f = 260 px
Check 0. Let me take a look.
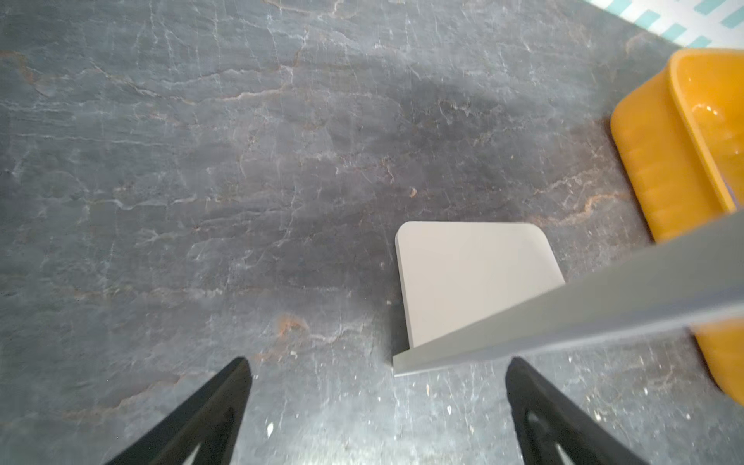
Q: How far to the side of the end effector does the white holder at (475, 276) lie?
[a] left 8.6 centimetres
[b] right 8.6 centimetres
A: b
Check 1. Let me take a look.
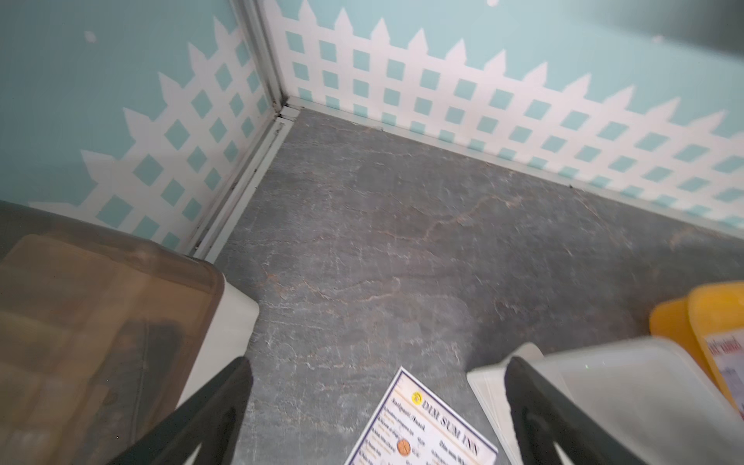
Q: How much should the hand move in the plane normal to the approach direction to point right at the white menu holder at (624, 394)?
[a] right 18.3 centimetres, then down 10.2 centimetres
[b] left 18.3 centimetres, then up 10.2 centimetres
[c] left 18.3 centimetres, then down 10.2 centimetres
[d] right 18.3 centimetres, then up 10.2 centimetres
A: a
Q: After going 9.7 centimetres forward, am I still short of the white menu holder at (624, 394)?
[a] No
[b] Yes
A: a
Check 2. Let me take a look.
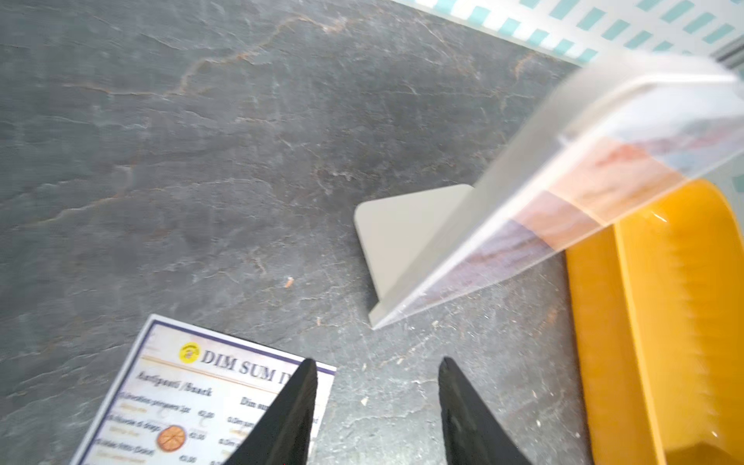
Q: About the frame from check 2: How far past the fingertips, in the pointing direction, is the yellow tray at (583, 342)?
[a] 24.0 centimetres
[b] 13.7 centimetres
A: b
